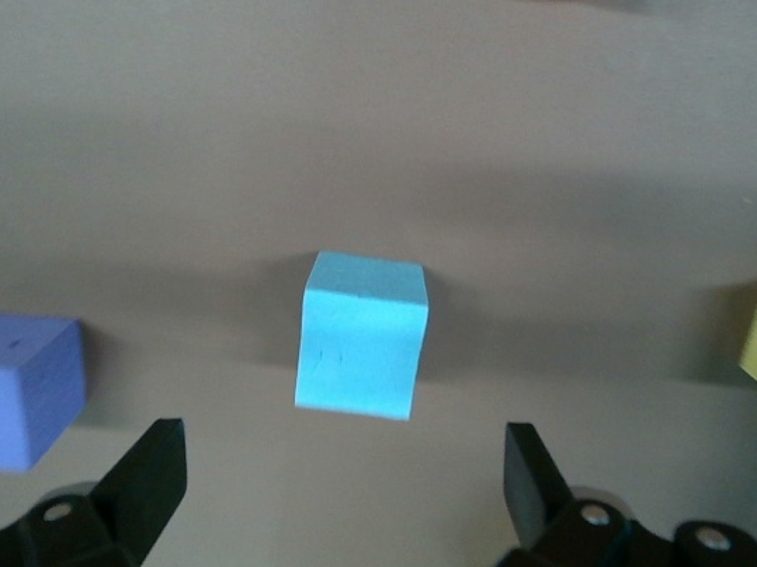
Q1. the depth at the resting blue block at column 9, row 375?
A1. 266 mm.

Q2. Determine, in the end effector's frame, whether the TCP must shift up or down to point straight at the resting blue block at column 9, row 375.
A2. Down.

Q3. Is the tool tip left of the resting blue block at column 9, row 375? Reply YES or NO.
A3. NO.

